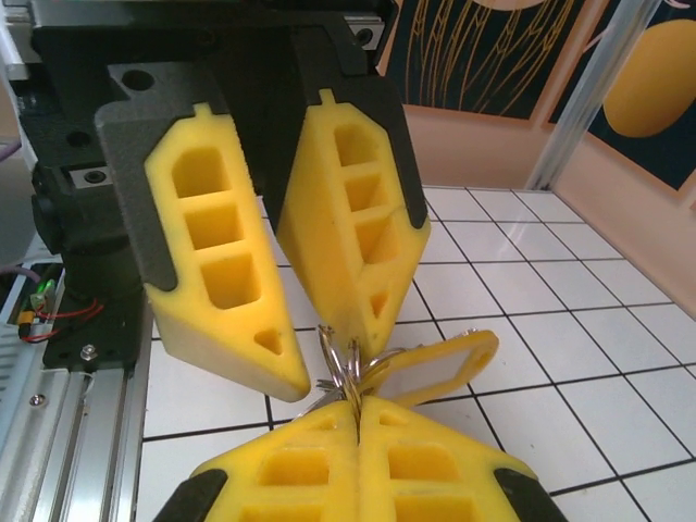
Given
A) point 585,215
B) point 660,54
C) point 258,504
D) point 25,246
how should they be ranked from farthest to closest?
1. point 585,215
2. point 660,54
3. point 25,246
4. point 258,504

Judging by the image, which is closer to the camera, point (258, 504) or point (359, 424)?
point (258, 504)

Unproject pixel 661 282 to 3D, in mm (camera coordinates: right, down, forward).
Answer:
(492, 26, 666)

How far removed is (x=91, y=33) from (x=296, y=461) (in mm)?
94

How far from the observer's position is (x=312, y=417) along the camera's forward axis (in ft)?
0.27

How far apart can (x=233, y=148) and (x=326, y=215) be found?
0.03m

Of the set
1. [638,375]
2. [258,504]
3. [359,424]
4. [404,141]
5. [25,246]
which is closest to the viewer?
[258,504]

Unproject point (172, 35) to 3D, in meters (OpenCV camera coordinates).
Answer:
(-0.039, -0.052, 0.096)

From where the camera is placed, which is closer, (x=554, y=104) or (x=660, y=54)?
(x=660, y=54)

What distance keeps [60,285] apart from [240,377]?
1.365 feet

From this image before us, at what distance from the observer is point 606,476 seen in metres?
0.38

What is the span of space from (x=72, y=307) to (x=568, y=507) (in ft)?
1.53

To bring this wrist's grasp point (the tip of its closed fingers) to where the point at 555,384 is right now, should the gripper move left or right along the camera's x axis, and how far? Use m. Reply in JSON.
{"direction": "right", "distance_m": 0.219}

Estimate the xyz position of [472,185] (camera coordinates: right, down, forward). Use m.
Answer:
(0.252, -0.161, 0.865)

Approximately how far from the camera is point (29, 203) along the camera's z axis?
507 millimetres

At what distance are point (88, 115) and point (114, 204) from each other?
10.49 inches

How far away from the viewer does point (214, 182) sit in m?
0.10

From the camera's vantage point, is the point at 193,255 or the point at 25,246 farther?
the point at 25,246

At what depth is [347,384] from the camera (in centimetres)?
9.5

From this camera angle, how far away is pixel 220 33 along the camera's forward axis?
0.328 ft

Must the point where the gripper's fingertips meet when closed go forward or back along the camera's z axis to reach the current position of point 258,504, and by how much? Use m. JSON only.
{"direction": "back", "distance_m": 0.035}

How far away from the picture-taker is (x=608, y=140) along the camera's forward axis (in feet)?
2.53

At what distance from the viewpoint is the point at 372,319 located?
0.10 meters

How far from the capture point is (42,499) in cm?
28.4

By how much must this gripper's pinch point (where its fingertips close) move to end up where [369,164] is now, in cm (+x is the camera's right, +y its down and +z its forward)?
(0.3, -5.9, 1.3)

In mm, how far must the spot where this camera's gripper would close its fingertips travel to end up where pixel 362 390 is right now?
7

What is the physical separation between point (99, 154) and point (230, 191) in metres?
0.05
